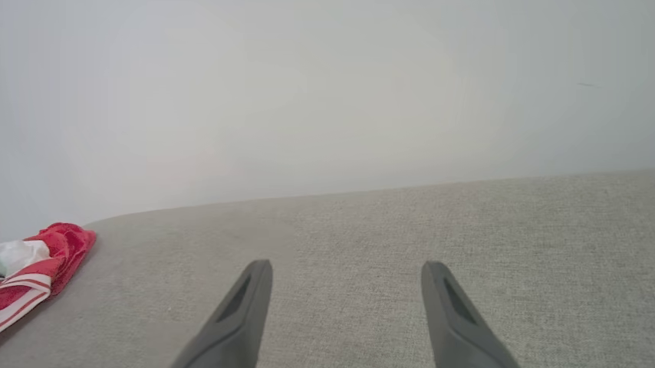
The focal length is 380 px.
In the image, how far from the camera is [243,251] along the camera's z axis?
1.058 feet

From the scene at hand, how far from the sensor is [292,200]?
0.393 meters

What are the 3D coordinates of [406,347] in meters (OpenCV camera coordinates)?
(0.041, 0.084, 0.188)

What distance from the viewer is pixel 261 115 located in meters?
0.564

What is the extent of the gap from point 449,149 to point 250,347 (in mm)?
443

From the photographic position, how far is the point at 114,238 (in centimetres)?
44.8

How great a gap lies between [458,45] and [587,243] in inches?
11.07

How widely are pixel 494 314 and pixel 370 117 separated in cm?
35.1

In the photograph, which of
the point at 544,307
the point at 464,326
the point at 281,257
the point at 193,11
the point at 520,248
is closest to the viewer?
the point at 464,326

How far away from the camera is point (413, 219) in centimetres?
29.1

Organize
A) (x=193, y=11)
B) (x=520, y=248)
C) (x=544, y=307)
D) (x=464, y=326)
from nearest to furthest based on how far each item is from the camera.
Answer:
(x=464, y=326), (x=544, y=307), (x=520, y=248), (x=193, y=11)

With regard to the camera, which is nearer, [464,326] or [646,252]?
[464,326]

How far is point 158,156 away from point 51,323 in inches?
15.97

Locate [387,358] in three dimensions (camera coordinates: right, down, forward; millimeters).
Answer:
(31, 89, 187)

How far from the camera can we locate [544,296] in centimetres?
18.9

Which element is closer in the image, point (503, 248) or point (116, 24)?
point (503, 248)

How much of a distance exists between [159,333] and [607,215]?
1.012 ft

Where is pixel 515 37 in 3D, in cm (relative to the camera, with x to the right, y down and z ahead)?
(19.8, -15.4, 39.7)

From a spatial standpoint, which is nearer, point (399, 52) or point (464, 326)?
point (464, 326)

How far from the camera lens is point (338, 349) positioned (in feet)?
0.657

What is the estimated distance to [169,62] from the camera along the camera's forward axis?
575 millimetres

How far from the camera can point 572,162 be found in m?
0.435

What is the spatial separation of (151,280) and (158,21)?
1.272 feet
